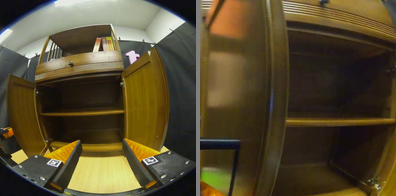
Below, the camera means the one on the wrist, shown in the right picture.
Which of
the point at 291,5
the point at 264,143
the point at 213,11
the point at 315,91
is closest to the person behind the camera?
the point at 264,143

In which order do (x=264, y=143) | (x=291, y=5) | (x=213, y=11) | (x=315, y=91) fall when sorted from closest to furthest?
(x=264, y=143) < (x=213, y=11) < (x=291, y=5) < (x=315, y=91)

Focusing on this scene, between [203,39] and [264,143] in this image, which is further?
[203,39]

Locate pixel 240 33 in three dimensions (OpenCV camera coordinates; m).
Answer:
(-0.056, -0.078, 0.183)

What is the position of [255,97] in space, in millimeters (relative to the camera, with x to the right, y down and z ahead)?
(-35, -1, 149)

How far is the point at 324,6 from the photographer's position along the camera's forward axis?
1.413ft

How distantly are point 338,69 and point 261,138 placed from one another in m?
0.766

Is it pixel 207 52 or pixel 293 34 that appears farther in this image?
pixel 293 34

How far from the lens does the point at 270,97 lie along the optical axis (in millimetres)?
133

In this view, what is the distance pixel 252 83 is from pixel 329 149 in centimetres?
78.8

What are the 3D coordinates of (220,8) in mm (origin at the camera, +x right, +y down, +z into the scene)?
(-108, -166, 256)

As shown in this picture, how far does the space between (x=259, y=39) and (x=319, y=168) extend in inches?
30.17

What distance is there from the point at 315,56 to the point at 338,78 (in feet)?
0.539

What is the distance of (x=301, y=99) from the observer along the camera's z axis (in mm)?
771

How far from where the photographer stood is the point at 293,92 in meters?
0.747

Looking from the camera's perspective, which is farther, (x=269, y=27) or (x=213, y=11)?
(x=213, y=11)

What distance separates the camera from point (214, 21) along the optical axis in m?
0.294

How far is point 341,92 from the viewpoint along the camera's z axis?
0.845 meters

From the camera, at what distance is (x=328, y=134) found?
0.853 metres

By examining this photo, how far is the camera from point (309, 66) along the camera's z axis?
0.773m

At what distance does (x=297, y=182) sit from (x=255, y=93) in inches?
23.50

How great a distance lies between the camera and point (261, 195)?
0.441ft

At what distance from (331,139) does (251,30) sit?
0.786 meters
